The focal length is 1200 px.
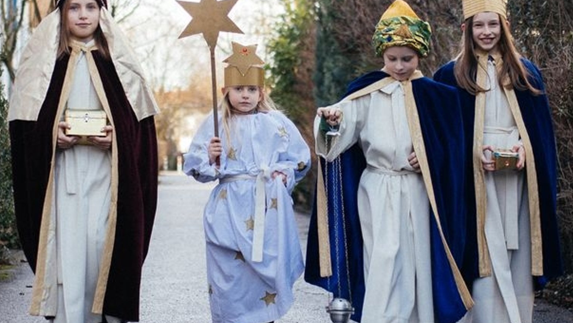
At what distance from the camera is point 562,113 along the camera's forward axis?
332 inches

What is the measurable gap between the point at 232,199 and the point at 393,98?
1119 mm

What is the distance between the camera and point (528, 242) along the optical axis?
269 inches

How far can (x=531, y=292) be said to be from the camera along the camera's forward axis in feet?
22.5

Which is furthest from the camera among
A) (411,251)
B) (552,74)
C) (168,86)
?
(168,86)

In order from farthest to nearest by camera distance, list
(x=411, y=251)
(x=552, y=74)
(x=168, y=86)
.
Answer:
(x=168, y=86)
(x=552, y=74)
(x=411, y=251)

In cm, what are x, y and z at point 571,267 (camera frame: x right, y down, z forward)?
(215, 80, 907)

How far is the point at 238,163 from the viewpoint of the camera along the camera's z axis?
23.1 ft

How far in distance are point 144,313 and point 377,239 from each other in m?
2.57

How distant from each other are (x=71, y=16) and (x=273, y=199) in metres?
1.54

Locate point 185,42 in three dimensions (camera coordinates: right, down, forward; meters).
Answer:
(-4.63, -5.46, 55.48)

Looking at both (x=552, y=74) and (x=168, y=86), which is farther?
(x=168, y=86)

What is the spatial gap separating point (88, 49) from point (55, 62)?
198 millimetres

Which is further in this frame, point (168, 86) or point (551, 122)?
point (168, 86)

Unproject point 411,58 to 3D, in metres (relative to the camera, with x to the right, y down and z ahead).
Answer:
(0.69, -0.57, 6.65)

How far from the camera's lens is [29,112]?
6.61 m

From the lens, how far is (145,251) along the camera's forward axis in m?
6.85

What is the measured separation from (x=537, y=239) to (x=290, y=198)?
58.2 inches

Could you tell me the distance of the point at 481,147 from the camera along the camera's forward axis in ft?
22.2

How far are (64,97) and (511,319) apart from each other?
8.98ft

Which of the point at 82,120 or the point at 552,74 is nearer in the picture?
the point at 82,120

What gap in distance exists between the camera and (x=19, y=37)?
87.7 feet

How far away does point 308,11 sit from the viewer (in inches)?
936
